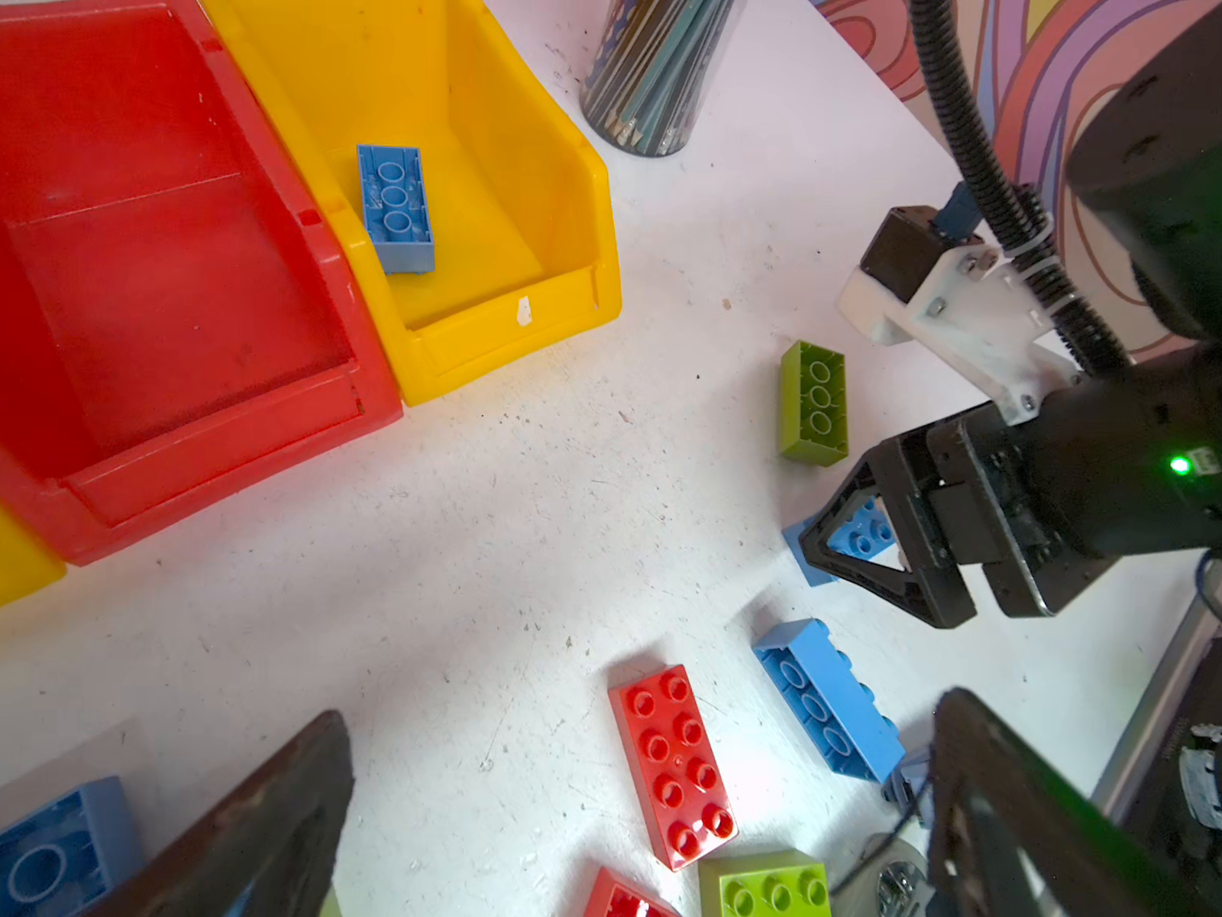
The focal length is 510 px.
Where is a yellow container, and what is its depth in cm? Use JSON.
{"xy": [363, 71], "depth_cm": 26.8}
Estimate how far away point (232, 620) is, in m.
0.20
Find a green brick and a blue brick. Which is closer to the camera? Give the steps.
Green brick: pixel (811, 393), depth ≈ 29.4 cm
Blue brick: pixel (393, 189), depth ≈ 26.5 cm
Comparison: 26.5 < 29.4
Answer: blue brick
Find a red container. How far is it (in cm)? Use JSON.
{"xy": [114, 303], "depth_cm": 23.4}
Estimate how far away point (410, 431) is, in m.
0.25
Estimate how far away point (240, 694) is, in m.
0.20
